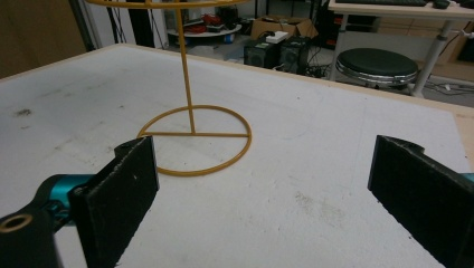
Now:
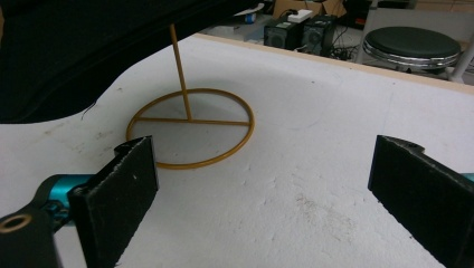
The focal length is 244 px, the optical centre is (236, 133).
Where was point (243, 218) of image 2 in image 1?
[251, 214]
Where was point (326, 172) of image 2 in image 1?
[317, 173]
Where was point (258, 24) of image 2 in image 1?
[237, 43]
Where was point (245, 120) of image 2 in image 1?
[243, 132]
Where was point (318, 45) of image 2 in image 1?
[294, 64]
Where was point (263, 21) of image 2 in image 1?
[241, 41]
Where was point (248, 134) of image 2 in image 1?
[248, 144]
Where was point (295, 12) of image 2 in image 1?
[272, 34]
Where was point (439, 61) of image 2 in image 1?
[402, 79]
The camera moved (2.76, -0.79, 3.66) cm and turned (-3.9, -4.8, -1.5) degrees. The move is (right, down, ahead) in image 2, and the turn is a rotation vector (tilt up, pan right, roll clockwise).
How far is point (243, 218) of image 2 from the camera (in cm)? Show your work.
Match in image 1: (251, 214)
Lens distortion: small
With the camera's turn undone = (251, 214) rotated by (3.9, 4.8, 1.5) degrees = (269, 197)
Parallax in x = 269 - 243 = 26 px
Pixels from centre = 269 - 236 = 33 px
Depth = (focal length × move right - pixels from centre × move ahead) / parallax = (244 × 2.76 - 33 × 3.66) / 26 = (673.44 - 120.78) / 26 = 552.66 / 26 = 21.3 cm
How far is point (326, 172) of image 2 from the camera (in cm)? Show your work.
Match in image 1: (317, 173)
Lens distortion: small
With the camera's turn undone = (317, 173) rotated by (3.9, 4.8, 1.5) degrees = (339, 160)
Parallax in x = 339 - 326 = 13 px
Pixels from centre = 339 - 236 = 103 px
Depth = (focal length × move right - pixels from centre × move ahead) / parallax = (244 × 2.76 - 103 × 3.66) / 13 = (673.44 - 376.98) / 13 = 296.46 / 13 = 22.8 cm
